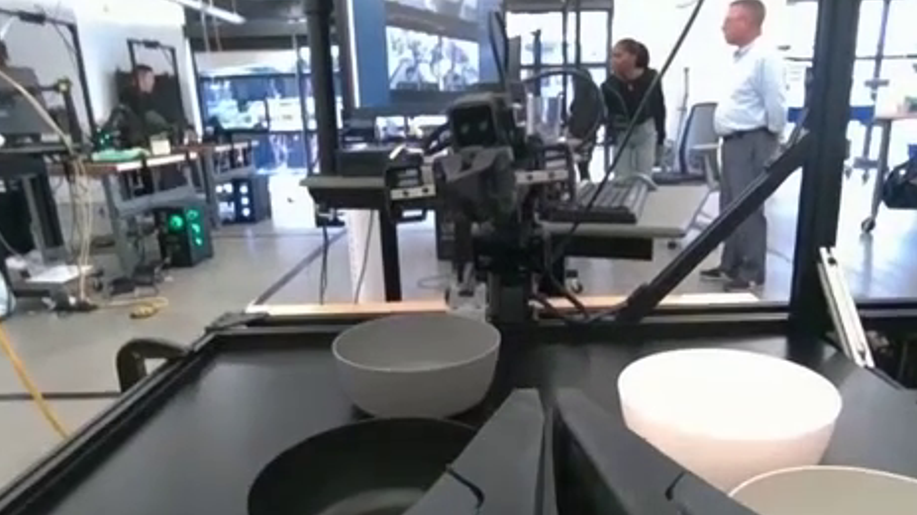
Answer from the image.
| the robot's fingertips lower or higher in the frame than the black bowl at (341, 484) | higher |
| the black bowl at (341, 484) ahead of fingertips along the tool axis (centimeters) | 28.4 |
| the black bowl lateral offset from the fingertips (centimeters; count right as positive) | -11.6 |
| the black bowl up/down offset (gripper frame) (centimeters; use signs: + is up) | -21.2 |
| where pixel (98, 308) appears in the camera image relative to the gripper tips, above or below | above |
